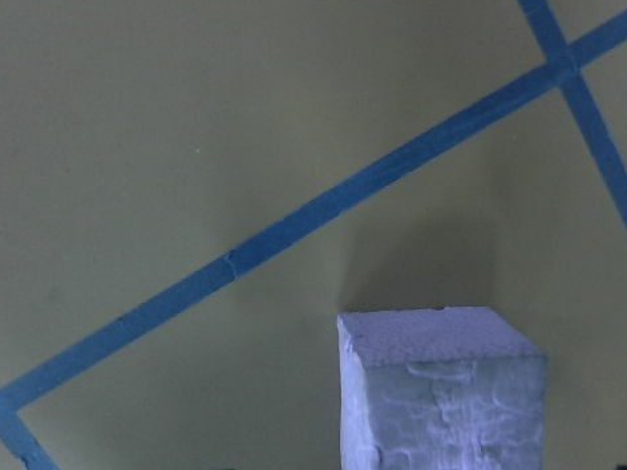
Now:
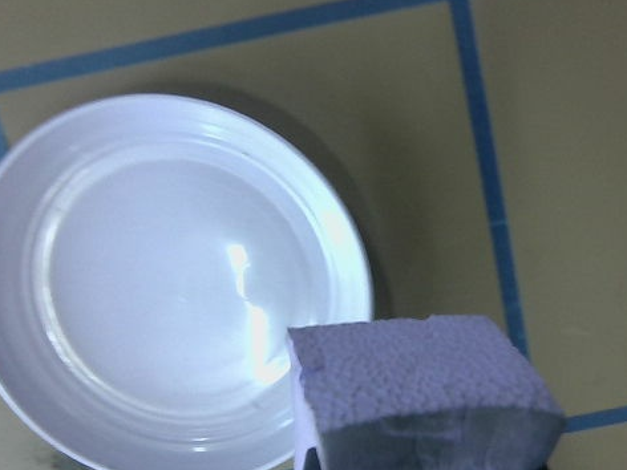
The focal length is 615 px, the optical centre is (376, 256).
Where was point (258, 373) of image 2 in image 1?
out of view
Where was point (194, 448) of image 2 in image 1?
out of view
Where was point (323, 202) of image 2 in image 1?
out of view
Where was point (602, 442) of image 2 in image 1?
[119, 385]
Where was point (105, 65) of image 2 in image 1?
out of view
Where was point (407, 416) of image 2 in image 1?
moved
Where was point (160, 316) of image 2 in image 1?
out of view
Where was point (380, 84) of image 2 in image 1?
out of view
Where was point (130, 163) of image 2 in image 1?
out of view
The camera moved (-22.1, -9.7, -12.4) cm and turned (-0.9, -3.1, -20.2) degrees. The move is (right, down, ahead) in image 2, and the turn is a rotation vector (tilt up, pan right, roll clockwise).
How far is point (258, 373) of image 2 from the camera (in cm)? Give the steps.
In image 1: out of view, so can't triangulate
Estimated depth ≈ 33.4 cm
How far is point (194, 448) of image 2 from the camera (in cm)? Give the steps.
In image 1: out of view, so can't triangulate
Estimated depth ≈ 33.3 cm
